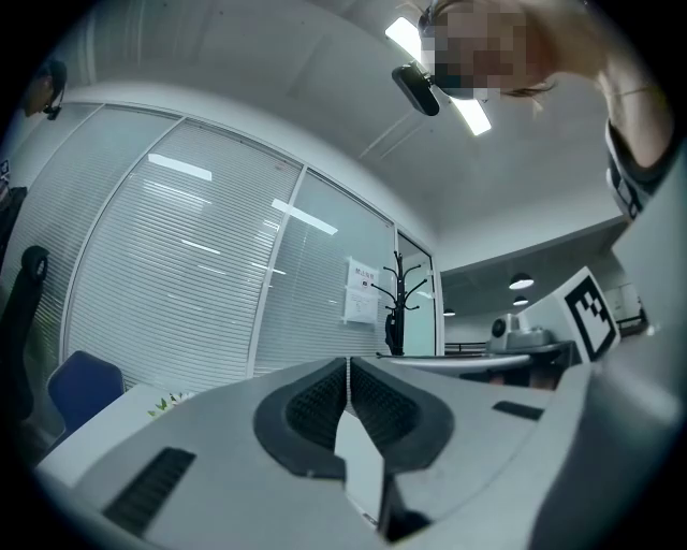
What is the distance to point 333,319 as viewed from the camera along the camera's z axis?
39.10 inches

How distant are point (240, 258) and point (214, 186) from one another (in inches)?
18.76

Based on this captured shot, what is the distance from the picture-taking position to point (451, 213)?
2.17 meters

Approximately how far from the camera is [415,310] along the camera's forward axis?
160.4 centimetres

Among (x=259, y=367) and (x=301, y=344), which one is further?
(x=301, y=344)

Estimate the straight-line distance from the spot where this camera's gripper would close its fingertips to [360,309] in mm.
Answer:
1031

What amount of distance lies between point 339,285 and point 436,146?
7.551 feet

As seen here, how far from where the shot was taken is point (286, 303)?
84.8 cm

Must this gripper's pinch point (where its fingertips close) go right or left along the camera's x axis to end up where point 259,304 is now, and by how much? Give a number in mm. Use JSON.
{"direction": "left", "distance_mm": 437}

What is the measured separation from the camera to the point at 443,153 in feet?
5.63

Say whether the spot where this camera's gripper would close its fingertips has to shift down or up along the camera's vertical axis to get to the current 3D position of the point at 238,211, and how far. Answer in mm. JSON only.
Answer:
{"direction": "up", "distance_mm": 417}

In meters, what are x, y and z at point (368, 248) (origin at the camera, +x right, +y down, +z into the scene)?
(0.203, -0.222, 1.326)

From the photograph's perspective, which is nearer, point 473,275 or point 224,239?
point 224,239

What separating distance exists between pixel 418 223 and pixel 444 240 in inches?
21.76

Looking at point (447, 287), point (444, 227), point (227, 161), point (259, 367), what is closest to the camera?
point (259, 367)

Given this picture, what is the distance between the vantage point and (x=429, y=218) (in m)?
2.31

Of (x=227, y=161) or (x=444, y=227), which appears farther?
(x=444, y=227)

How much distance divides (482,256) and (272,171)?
2334mm

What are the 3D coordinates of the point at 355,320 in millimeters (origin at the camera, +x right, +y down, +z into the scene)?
(77, 312, 1074)

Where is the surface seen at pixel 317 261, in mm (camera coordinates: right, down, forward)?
(-175, -87, 1019)

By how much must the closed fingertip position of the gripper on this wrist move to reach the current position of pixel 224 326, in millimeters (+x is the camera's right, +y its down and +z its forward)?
(-571, 187, 528)

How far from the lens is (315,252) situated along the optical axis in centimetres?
102.3

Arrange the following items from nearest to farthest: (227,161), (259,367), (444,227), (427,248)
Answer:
(259,367)
(227,161)
(427,248)
(444,227)

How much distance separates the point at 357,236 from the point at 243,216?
84.4 centimetres

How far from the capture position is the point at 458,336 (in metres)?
4.71

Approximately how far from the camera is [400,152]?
185.1 cm

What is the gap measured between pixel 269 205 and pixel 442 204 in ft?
8.80
